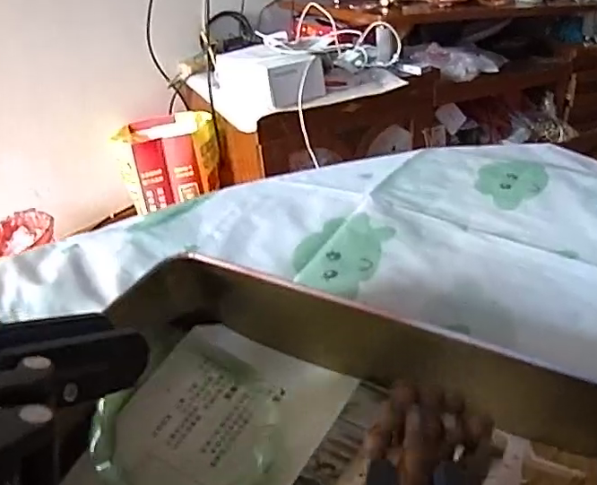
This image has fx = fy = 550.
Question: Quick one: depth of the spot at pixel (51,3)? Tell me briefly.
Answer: About 113.8 cm from the camera.

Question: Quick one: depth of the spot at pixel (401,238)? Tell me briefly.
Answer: About 28.3 cm from the camera.

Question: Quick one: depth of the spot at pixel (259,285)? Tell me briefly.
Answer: About 20.7 cm from the camera.

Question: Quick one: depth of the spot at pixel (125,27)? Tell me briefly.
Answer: About 125.0 cm from the camera.

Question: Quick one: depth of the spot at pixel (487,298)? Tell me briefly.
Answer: About 24.2 cm from the camera.

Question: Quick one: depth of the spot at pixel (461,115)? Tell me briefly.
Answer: About 136.7 cm from the camera.

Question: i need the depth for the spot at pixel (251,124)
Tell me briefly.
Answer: Roughly 106.3 cm.

